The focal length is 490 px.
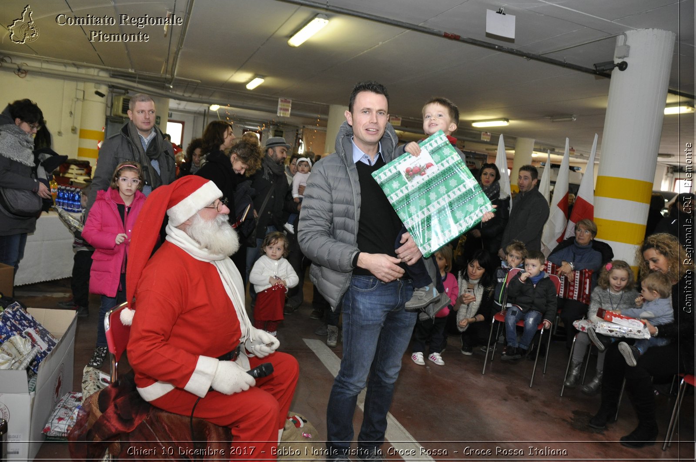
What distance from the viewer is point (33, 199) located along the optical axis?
14.1 ft

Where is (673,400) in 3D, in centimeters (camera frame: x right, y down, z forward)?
(303, 158, 457)

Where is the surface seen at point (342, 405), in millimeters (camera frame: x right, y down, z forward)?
(-25, 861, 2420)

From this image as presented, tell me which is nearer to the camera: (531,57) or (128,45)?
(531,57)

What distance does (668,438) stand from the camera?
3592mm

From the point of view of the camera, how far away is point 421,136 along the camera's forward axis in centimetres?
1933

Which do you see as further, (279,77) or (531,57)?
(279,77)

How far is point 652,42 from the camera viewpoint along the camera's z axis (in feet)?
18.4

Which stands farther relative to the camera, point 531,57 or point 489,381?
point 531,57

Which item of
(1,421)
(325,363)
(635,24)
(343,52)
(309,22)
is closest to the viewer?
(1,421)

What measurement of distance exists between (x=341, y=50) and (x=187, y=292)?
23.6 ft

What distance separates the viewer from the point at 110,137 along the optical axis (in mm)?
3711

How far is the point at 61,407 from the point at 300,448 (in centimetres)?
138

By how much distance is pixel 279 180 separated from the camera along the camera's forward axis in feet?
18.1

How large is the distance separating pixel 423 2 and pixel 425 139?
13.4ft

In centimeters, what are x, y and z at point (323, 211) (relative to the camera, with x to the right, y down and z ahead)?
(-12, -9, 238)

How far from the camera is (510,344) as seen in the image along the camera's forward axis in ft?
15.8

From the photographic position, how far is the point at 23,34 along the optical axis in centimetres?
964

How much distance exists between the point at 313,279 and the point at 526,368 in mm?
3443

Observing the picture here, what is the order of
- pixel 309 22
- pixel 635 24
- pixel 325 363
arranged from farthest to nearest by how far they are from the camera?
pixel 309 22
pixel 635 24
pixel 325 363

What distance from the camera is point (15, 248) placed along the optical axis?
4.41m

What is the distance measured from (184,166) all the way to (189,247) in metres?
3.28

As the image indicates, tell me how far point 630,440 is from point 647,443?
15 cm
